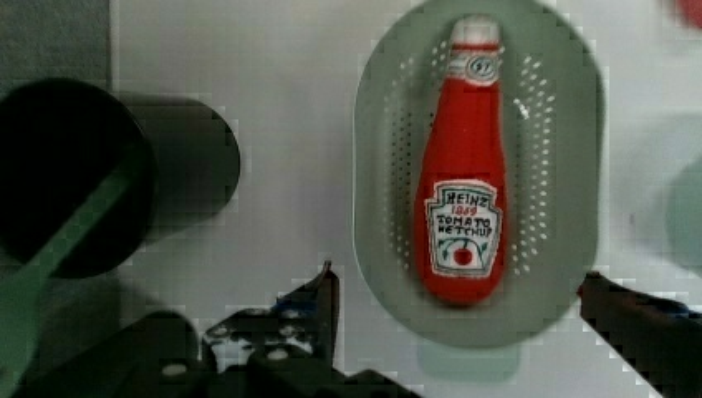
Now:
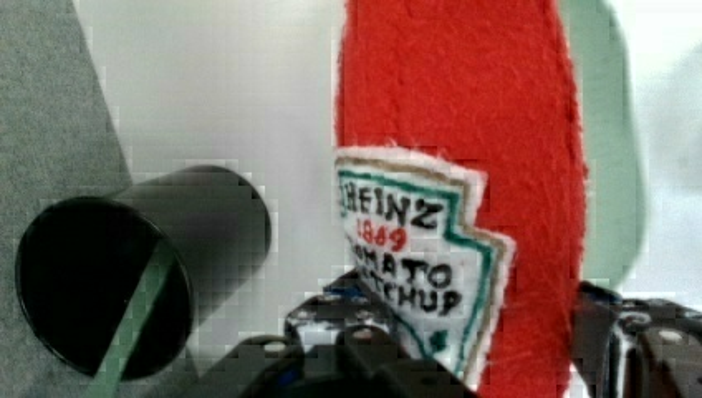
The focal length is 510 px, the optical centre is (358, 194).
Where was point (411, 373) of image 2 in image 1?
on the gripper
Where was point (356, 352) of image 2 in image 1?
on the gripper
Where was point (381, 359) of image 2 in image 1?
on the gripper
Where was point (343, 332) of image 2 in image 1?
on the gripper
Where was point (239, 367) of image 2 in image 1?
on the gripper
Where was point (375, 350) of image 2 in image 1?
on the gripper
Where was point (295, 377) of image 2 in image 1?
on the gripper
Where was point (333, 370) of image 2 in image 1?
on the gripper
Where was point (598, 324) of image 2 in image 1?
on the gripper
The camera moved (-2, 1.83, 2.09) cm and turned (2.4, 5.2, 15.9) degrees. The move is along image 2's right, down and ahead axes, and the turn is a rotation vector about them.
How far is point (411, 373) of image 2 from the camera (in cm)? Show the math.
In image 1: it moves with the camera, so can't triangulate
Depth by eye ≈ 8.7 cm
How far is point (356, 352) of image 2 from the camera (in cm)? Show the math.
In image 1: it moves with the camera, so can't triangulate
Depth by eye ≈ 10.3 cm
